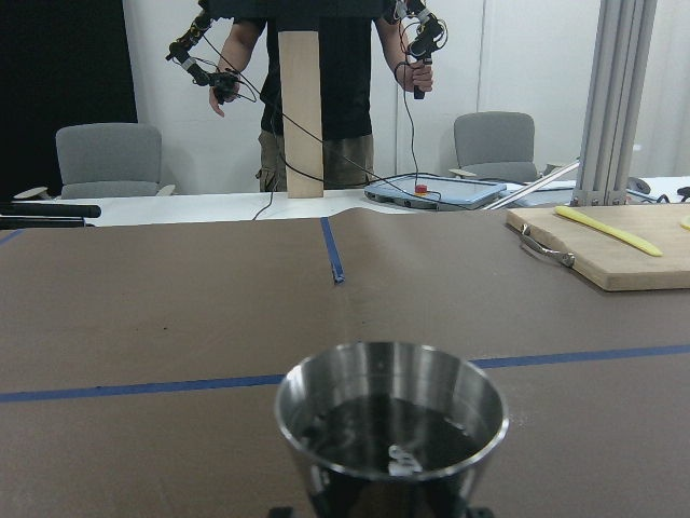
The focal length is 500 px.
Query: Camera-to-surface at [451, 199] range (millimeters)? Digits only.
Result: 1114
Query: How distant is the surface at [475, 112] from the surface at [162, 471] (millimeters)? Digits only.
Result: 2470
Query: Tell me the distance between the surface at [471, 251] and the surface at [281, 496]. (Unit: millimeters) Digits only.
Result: 381
